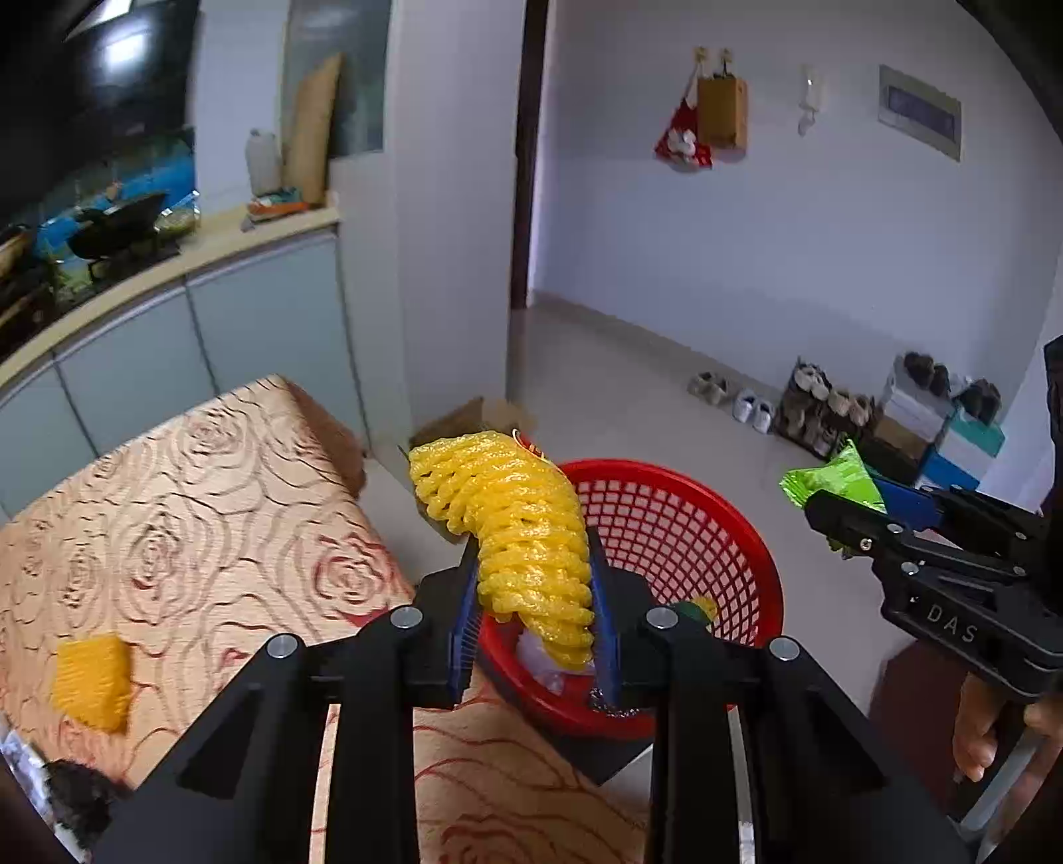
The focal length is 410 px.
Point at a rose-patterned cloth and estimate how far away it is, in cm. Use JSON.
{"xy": [219, 532], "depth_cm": 21.8}
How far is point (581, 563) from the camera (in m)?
0.091
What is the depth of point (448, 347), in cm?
92.1
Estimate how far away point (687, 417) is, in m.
1.556
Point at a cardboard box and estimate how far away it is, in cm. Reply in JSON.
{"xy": [717, 124], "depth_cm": 112.7}
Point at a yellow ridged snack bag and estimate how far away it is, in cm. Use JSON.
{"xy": [485, 484], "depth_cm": 10.5}
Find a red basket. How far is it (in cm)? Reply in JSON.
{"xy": [662, 526], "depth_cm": 32.3}
